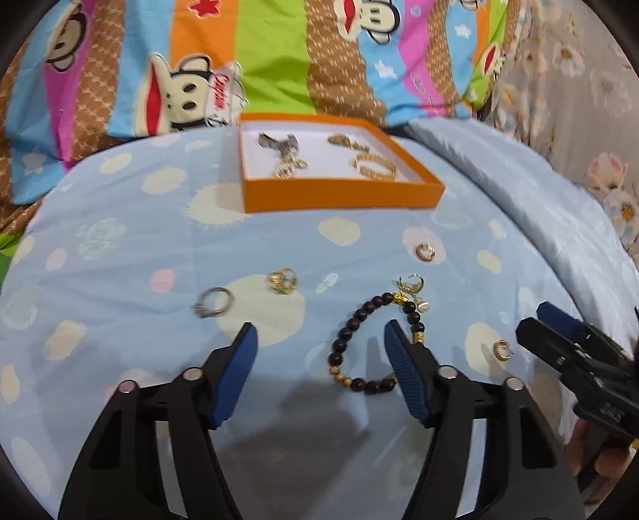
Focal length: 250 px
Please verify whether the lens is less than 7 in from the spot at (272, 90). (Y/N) N.
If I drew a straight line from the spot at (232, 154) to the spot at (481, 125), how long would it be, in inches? 34.7 in.
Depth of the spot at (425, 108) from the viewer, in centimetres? 48.3 cm.
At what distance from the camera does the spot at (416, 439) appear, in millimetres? 100 mm.
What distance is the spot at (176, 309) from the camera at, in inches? 5.1 in.
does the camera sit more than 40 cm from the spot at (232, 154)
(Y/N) N.
